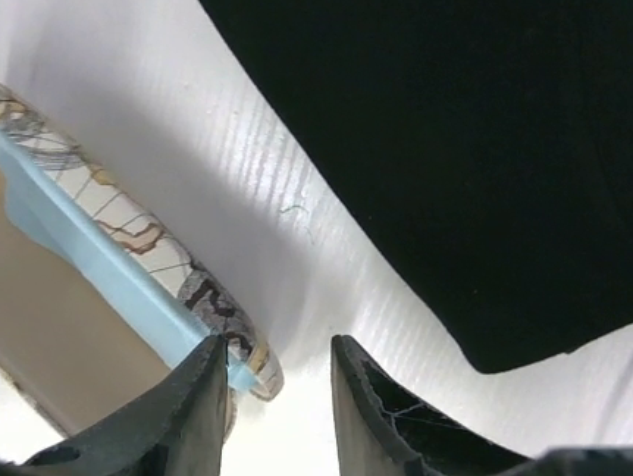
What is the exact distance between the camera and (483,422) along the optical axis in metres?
0.211

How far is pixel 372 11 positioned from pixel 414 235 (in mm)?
71

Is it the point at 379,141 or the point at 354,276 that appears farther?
the point at 354,276

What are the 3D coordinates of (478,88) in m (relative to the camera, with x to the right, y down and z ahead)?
(0.048, -0.044, 0.177)

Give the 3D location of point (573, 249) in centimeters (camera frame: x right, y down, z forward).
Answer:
(7.7, 0.4, 17.7)

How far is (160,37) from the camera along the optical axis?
21.8 cm

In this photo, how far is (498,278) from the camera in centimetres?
18.4

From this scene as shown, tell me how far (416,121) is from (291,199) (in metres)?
0.056

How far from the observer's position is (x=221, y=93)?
0.216 m

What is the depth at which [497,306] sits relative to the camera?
0.186m

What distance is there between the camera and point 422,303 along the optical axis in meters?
0.210

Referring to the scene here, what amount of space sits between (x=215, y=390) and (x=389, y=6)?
0.128 metres

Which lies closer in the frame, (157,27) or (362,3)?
(362,3)

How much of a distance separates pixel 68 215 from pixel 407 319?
123 millimetres

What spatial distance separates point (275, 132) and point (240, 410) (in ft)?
0.375

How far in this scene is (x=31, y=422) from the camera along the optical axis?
264 millimetres

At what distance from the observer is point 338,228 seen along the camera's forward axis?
213 millimetres

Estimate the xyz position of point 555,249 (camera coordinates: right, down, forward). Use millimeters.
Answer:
(73, 4, 178)

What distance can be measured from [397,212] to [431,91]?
0.039m

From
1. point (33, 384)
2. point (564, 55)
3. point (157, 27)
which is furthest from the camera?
point (157, 27)

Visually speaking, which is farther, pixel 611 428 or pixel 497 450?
pixel 611 428

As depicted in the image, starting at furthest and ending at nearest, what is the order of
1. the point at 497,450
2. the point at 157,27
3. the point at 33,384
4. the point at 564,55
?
1. the point at 157,27
2. the point at 33,384
3. the point at 564,55
4. the point at 497,450

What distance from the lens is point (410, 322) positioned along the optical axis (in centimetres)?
21.2
